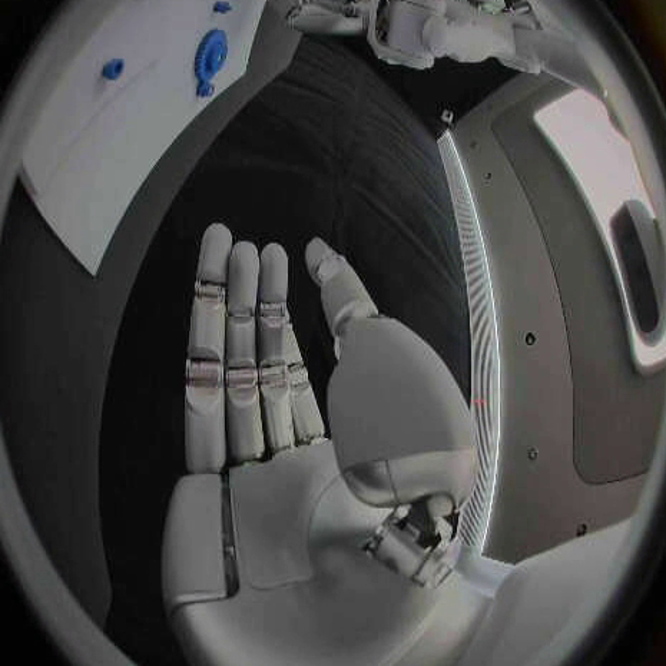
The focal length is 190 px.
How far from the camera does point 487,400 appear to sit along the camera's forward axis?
1144 mm

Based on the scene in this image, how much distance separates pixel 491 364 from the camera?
1208mm

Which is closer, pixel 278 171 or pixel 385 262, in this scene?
pixel 278 171

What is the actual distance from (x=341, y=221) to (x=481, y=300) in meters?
1.317

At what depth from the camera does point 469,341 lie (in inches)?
50.57

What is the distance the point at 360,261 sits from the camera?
84.2 cm

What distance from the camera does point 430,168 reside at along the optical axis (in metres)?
1.588

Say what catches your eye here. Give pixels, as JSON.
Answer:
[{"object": "board", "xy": [103, 146]}]

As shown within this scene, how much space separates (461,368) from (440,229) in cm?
90.2

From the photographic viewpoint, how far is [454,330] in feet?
3.882

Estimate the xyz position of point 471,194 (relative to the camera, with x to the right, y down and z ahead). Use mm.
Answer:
(1531, -1208, 1565)

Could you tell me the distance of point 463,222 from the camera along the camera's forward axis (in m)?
1.574

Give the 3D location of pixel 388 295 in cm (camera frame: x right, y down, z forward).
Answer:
(27.2, -14.5, 90.2)

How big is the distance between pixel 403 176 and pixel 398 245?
0.612 meters

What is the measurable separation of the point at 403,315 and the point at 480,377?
0.873 metres

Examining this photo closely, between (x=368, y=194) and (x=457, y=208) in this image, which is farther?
(x=457, y=208)

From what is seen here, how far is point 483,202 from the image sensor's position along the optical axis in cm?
145.0

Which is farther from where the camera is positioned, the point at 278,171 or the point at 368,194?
the point at 368,194
